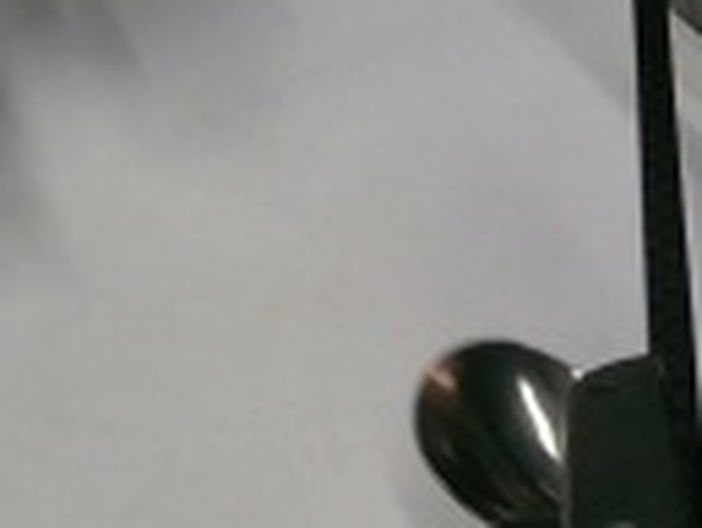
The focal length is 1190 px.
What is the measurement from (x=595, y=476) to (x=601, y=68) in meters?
0.229

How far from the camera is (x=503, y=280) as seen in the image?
0.256 meters

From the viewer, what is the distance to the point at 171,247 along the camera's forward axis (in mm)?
294

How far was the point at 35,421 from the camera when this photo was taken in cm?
26.8

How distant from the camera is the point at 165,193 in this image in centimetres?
30.8

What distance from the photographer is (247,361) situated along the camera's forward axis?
26.1cm

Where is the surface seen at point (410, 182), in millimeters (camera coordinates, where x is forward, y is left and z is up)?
(286, -15, 19)

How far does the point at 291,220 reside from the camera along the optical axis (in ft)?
0.946

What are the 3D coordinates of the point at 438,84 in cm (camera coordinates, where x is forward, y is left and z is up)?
(30.8, -2.3, 4.6)

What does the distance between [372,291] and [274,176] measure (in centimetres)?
5.1

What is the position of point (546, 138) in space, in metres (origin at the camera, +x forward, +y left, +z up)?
(0.283, -0.048, 0.030)

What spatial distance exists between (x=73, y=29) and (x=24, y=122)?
1.60 inches

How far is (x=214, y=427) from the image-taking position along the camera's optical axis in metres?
0.251

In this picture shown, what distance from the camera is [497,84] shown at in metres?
0.302

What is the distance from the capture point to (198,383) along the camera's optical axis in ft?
0.857
